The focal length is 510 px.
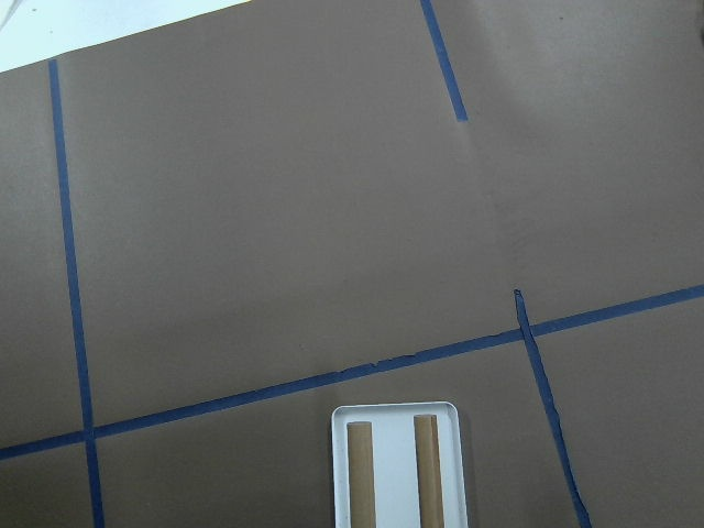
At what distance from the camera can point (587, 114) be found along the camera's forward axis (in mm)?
476

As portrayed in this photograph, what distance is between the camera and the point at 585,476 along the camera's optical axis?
1.351 ft

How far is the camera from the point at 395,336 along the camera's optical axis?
45.4 cm

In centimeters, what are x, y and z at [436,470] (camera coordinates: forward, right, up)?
(42.4, 6.9, -16.8)

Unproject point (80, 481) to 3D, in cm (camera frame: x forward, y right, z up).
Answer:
(45.8, -24.4, -19.3)

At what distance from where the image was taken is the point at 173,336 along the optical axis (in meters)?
0.477

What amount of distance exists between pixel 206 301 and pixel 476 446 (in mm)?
273

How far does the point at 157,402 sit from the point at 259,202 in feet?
0.677

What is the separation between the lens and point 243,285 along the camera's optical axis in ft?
1.574

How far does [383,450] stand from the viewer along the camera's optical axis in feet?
1.421

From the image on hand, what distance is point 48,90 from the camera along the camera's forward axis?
552mm

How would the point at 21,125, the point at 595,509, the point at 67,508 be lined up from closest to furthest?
the point at 595,509 → the point at 67,508 → the point at 21,125

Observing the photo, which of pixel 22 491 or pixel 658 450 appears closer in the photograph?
pixel 658 450

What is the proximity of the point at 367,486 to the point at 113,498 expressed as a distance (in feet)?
0.742

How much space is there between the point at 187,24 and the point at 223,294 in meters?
0.300

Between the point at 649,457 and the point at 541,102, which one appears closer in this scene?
the point at 649,457

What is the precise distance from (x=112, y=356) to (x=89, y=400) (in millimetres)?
44

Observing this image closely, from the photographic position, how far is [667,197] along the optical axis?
17.79 inches

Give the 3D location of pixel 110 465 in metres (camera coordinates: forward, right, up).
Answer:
(0.458, -0.217, -0.178)

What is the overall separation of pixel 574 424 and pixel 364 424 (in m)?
0.174

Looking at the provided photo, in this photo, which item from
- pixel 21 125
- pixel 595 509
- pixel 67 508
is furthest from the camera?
pixel 21 125

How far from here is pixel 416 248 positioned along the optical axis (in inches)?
18.44

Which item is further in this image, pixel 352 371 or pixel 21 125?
pixel 21 125
